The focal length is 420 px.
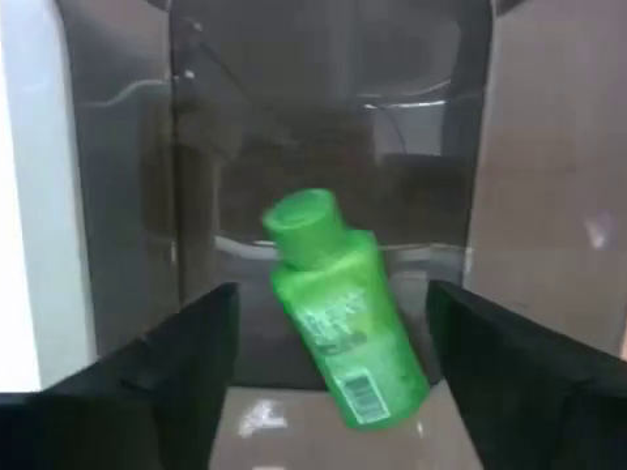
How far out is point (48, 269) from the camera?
7.34 inches

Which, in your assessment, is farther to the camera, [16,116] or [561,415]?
[16,116]

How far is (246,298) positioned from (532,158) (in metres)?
0.129

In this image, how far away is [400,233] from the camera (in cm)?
17.5

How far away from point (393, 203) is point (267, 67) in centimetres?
7.2

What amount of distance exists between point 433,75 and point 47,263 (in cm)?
18.1

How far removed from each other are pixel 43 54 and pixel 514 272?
0.682 feet

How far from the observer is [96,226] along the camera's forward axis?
178mm

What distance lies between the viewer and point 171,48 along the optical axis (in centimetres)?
15.9

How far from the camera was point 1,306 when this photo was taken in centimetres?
19.1

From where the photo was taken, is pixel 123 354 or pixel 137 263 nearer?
pixel 123 354

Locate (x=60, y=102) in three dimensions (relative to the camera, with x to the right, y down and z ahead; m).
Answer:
(-0.102, -0.053, 0.168)

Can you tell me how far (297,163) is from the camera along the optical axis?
0.170 meters

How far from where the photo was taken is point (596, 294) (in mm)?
176

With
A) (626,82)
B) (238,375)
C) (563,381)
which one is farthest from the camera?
(238,375)

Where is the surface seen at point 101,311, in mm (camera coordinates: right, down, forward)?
(-95, 34, 187)

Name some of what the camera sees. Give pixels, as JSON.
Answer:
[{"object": "green bottle", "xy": [341, 315]}]

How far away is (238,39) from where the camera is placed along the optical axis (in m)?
0.159
